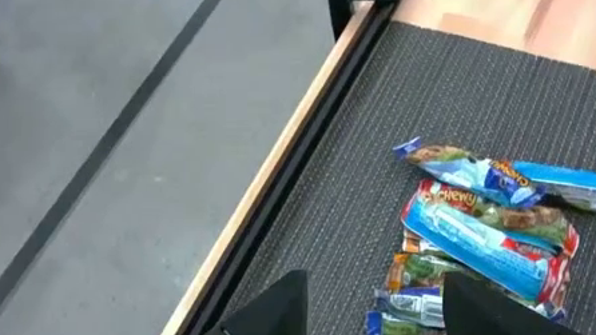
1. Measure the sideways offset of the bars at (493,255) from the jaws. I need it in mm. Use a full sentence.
The lateral move that lines the hand up with the bars at (493,255) is 103 mm to the right.
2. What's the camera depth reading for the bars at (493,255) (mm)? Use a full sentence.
The camera sees the bars at (493,255) at a depth of 314 mm.
